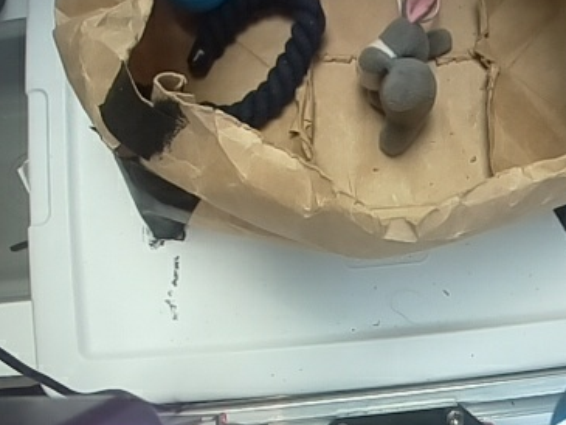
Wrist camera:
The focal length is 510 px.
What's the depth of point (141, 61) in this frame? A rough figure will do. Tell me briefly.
Somewhere near 31 centimeters.
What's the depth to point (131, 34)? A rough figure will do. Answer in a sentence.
The camera is 20 centimeters from point (131, 34).
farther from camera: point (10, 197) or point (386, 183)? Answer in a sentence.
I'd go with point (10, 197).
